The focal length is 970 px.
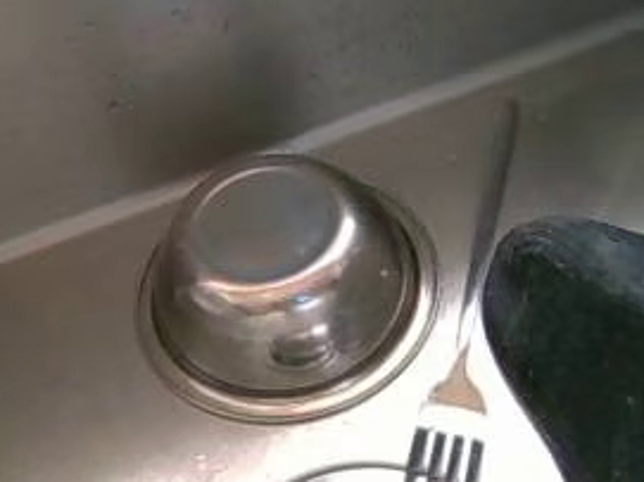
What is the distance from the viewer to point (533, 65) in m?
0.440

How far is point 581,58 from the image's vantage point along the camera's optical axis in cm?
44.0

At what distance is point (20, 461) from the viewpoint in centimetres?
35.6

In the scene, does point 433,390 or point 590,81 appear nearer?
point 433,390

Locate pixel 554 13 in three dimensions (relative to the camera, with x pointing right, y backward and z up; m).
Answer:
(0.098, -0.428, 0.098)

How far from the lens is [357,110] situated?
42.8cm

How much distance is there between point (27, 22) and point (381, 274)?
6.37 inches

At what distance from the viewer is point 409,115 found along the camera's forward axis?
1.424 feet

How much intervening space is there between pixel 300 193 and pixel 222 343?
64 mm

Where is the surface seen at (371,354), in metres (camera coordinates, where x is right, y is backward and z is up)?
(0.017, -0.363, -0.042)

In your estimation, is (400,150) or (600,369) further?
(400,150)

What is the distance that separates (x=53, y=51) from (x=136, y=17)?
34 mm

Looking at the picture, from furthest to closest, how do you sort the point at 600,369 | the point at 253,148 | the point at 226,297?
the point at 253,148
the point at 226,297
the point at 600,369

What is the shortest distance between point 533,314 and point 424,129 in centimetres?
33.4

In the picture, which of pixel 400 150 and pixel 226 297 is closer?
pixel 226 297

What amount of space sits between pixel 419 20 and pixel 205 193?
11.5 cm

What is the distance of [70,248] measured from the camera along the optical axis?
1.351 ft

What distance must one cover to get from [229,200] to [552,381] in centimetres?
28.5

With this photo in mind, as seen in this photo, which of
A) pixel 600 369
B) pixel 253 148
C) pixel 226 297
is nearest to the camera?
pixel 600 369

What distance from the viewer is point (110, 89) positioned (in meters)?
0.375

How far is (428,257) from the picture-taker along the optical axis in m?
0.387

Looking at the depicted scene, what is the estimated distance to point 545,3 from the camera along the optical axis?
421 millimetres

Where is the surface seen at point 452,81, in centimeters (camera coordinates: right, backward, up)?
(5.6, -43.4, 7.0)
